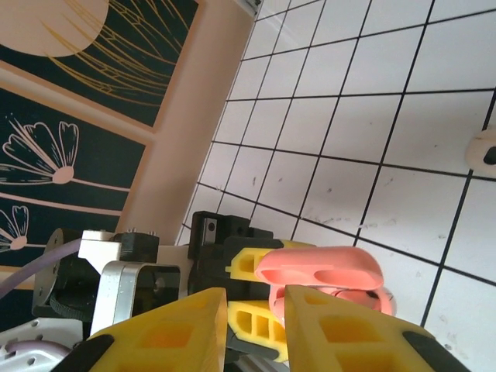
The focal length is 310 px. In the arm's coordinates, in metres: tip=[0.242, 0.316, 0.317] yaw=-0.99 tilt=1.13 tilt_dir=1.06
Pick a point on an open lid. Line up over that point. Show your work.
Open lid: pixel (320, 270)
Going straight down, the gripper lands at: (479, 326)
Gap right in the image ≈ -0.007 m
Gap up in the image ≈ 0.018 m
Image right, in the arm's axes = (cos(yaw), sin(yaw)) = (cos(-0.99), sin(-0.99)) = (0.549, -0.836)
Image up, in the arm's axes = (-sin(yaw), cos(yaw)) = (0.836, 0.549)
Move = gap right × image right + gap up × image up = -0.007 × (0.549, -0.836) + 0.018 × (0.836, 0.549) = (0.011, 0.016) m
Goal = tip + move = (0.242, 0.316) + (0.011, 0.016) = (0.253, 0.332) m
Length of the move = √(0.011² + 0.016²) = 0.019 m
Lined up already (within 0.02 m)? 0.019 < 0.02, so yes
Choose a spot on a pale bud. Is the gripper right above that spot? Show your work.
Pale bud: pixel (482, 149)
Going straight down, the gripper lands at: (479, 326)
Gap right in the image ≈ 0.056 m
Gap up in the image ≈ 0.158 m
Image right, in the arm's axes = (cos(yaw), sin(yaw)) = (cos(-0.99), sin(-0.99)) = (0.549, -0.836)
Image up, in the arm's axes = (-sin(yaw), cos(yaw)) = (0.836, 0.549)
Move = gap right × image right + gap up × image up = 0.056 × (0.549, -0.836) + 0.158 × (0.836, 0.549) = (0.163, 0.040) m
Goal = tip + move = (0.242, 0.316) + (0.163, 0.040) = (0.405, 0.356) m
Length of the move = √(0.163² + 0.040²) = 0.168 m
Lined up (within 0.02 m)? 0.168 ≥ 0.02, so no
